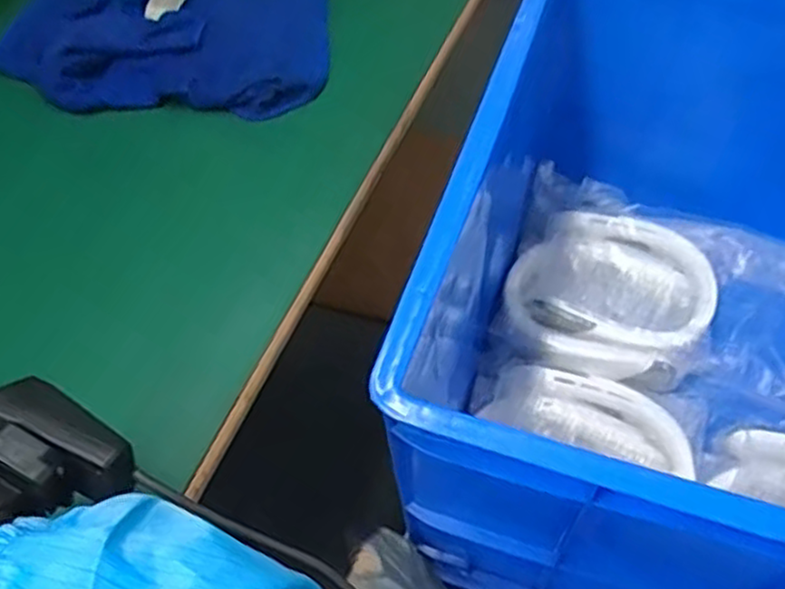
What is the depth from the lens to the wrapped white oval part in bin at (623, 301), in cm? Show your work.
Opposite edges: (509, 271), (713, 318)
Real span across the line of sight ~ 26.4 cm
Span in pixels = sqrt((713 - 509)**2 + (318 - 271)**2) = 209 px
Focal length ~ 730 px
Distance from the camera = focal length * real span / span in pixels = 730 * 26.4 / 209 = 92.2 cm
